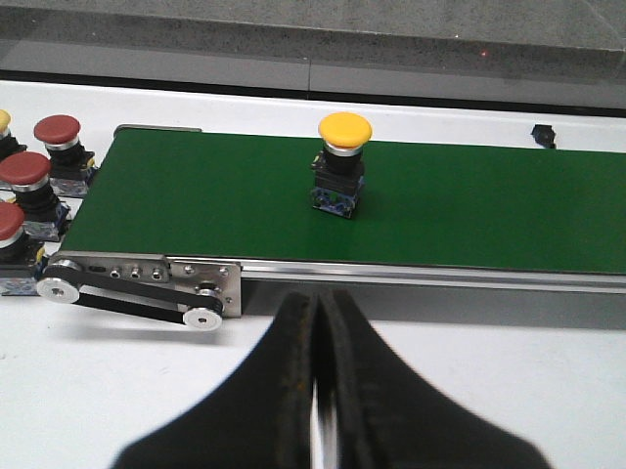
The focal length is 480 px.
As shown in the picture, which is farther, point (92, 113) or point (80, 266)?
point (92, 113)

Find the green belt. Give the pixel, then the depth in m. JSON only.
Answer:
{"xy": [469, 209], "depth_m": 0.390}

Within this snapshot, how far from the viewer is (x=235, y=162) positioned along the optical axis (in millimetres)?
416

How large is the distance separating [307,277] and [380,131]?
0.289m

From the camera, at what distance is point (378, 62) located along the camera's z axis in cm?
58.6

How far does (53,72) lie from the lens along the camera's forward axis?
0.612m

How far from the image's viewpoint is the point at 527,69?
0.587 metres

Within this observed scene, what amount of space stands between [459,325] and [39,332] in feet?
1.077

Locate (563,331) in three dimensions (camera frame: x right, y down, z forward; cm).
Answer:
(20.5, 9.8, 39.7)

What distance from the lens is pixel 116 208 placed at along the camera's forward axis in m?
0.368

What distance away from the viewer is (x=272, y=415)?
0.066 metres

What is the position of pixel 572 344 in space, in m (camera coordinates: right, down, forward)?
(0.208, 0.106, 0.389)

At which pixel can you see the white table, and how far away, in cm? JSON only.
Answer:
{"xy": [509, 392], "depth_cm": 35.6}

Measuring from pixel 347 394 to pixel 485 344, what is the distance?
1.133 feet

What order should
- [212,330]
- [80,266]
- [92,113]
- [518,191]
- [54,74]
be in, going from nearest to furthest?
[80,266], [212,330], [518,191], [92,113], [54,74]

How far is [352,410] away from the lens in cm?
7.0

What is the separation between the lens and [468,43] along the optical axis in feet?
1.846

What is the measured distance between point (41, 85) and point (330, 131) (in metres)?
0.458

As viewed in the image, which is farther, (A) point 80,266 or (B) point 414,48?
(B) point 414,48
